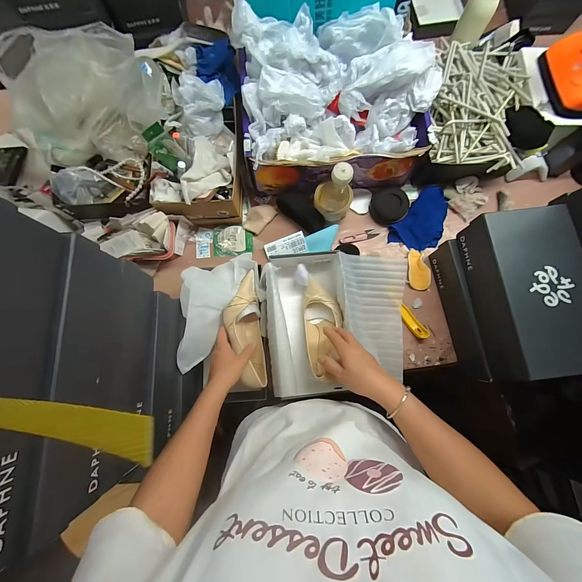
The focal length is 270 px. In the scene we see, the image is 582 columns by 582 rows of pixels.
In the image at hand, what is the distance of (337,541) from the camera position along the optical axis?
0.674ft

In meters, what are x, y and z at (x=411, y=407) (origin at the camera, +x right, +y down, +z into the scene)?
(0.168, 0.163, 0.372)

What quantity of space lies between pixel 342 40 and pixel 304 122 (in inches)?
6.96

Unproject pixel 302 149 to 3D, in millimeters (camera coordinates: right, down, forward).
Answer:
(26, -315, 593)

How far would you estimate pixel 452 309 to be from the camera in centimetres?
60.9

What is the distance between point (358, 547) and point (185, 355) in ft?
1.345

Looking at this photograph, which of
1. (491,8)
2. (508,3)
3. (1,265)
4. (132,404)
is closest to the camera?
(1,265)

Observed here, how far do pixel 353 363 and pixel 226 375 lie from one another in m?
0.234

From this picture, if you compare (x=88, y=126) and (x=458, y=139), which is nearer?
(x=88, y=126)

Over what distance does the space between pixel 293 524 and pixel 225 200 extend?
0.561 meters

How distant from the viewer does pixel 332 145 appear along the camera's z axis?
0.569 m

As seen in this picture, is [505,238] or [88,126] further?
[88,126]

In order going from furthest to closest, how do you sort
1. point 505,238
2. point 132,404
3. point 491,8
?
point 491,8 > point 505,238 > point 132,404

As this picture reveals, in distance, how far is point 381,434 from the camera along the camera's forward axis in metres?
0.422

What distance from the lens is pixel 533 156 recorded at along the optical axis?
1.979ft

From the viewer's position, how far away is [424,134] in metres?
0.566

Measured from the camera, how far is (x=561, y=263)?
460mm

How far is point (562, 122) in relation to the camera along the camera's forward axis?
0.600 metres

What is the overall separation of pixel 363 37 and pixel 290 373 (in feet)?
2.298

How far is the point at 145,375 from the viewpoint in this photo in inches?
16.83

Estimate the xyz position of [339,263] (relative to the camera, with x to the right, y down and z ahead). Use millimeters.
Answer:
(105, -60, 576)

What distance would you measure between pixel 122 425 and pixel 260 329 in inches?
12.04

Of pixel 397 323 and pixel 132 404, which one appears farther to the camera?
pixel 397 323
